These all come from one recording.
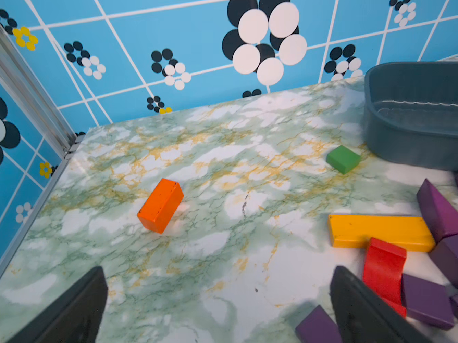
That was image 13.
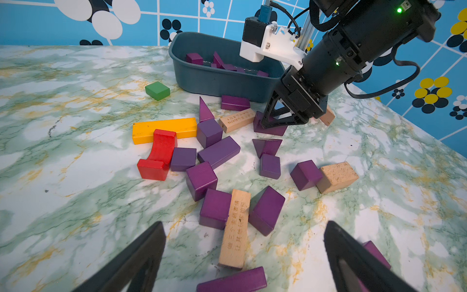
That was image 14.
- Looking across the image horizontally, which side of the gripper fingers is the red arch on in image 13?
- Right.
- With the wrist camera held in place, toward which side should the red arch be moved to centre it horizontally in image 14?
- Right.
